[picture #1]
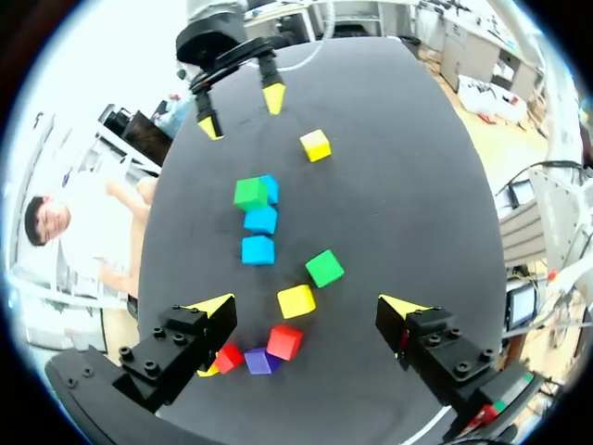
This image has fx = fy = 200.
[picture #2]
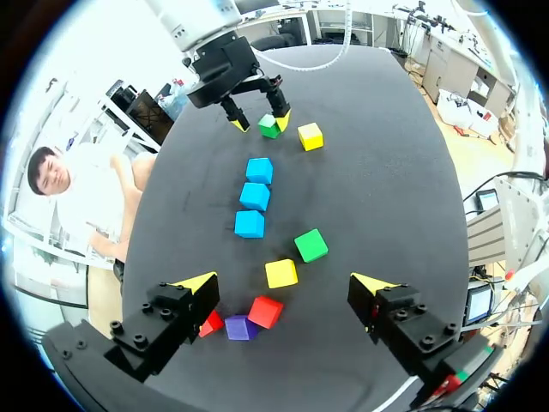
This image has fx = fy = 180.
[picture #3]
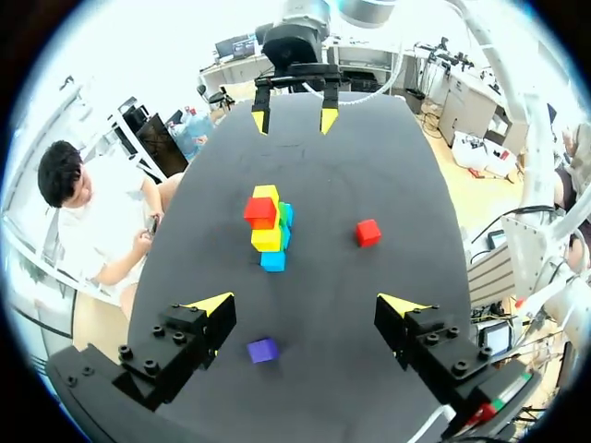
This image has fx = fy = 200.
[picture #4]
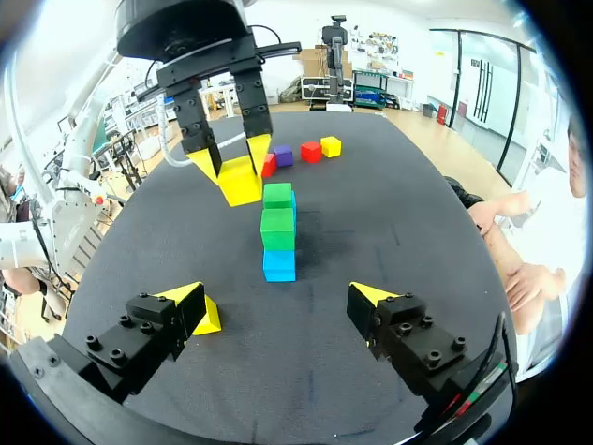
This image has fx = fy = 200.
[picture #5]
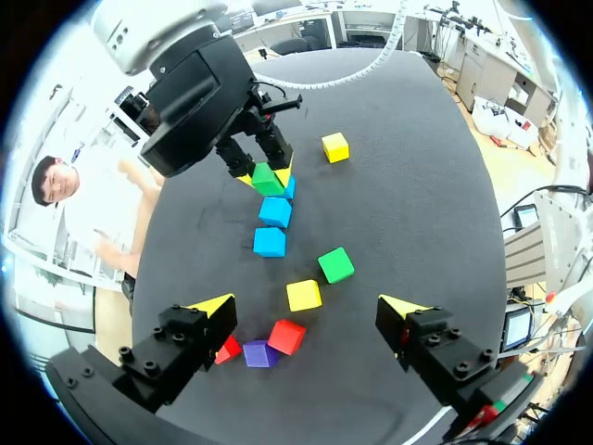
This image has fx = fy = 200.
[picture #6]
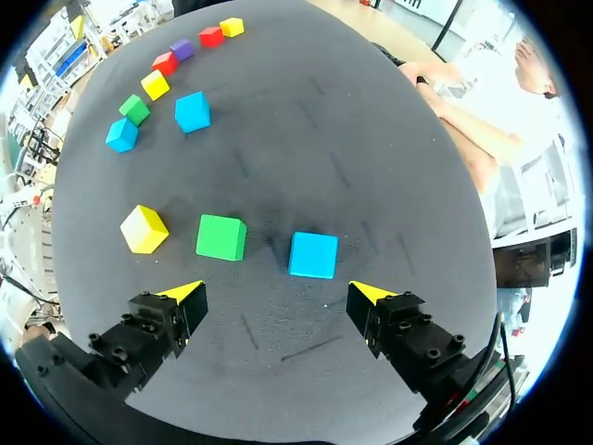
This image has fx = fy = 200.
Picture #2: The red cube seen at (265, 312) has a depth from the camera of 185mm.
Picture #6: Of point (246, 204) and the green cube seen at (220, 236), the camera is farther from point (246, 204).
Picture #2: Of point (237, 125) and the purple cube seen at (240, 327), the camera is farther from point (237, 125).
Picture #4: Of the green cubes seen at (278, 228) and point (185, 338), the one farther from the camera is the green cubes seen at (278, 228).
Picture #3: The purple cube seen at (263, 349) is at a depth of 221mm.
